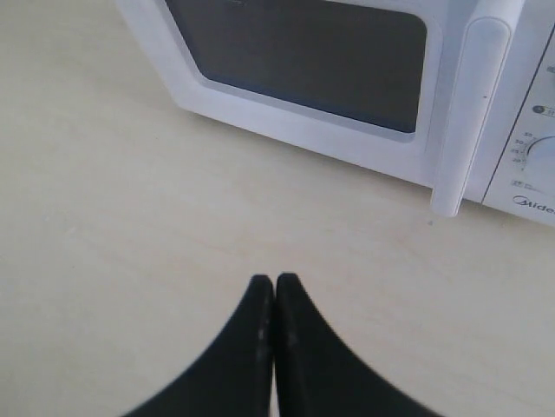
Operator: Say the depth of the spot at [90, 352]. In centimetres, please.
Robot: The estimated depth of the spot at [90, 352] from the camera is 41.5 centimetres.
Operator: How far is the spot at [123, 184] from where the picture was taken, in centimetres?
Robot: The spot at [123, 184] sits 51.5 centimetres from the camera.
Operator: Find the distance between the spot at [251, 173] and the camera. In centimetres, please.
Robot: The range from the camera to the spot at [251, 173] is 48.5 centimetres.
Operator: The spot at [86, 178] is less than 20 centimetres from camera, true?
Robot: no
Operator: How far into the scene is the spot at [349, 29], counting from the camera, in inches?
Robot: Measured from the camera, the spot at [349, 29] is 11.7 inches away.
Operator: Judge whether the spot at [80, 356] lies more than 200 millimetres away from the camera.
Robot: yes
